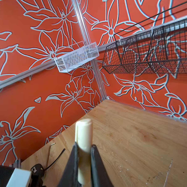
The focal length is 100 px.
| tip-to-beige pen cap at (83, 134) offset | 0.000m to the right; 0.021m up; 0.002m back |
